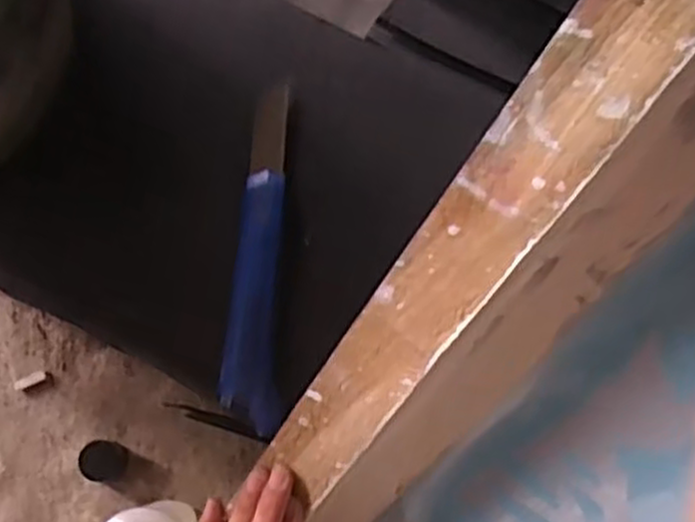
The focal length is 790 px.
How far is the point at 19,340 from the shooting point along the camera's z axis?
0.47m

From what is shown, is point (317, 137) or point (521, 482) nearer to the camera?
point (521, 482)

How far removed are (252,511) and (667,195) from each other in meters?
0.22

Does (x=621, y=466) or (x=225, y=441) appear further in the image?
(x=225, y=441)

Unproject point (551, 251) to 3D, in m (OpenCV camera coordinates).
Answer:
(0.079, -0.003, 0.319)

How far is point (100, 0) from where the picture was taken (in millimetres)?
433

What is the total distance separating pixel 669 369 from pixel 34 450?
351 millimetres

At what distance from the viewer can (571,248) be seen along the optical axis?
31.7 cm

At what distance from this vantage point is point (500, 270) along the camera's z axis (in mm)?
289

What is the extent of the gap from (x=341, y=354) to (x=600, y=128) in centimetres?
13.4

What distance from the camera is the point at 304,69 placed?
42.6 cm

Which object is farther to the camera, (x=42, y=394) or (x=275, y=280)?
(x=42, y=394)

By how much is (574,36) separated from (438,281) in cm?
9.5

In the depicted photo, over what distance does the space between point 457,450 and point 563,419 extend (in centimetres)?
5.3

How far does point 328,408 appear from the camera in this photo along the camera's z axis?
34.2 centimetres

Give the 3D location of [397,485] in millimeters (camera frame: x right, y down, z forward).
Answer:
(25, 112, 390)

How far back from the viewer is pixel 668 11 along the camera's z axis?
0.24m

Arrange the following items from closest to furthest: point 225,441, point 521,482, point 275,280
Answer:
point 521,482 < point 275,280 < point 225,441

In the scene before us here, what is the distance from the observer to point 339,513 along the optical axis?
0.41 meters

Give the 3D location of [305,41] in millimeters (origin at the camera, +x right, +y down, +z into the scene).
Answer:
(-23, -116, 430)

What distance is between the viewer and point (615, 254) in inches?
12.29

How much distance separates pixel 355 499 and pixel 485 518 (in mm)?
65

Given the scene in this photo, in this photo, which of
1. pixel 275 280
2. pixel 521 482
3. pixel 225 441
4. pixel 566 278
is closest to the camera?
pixel 566 278
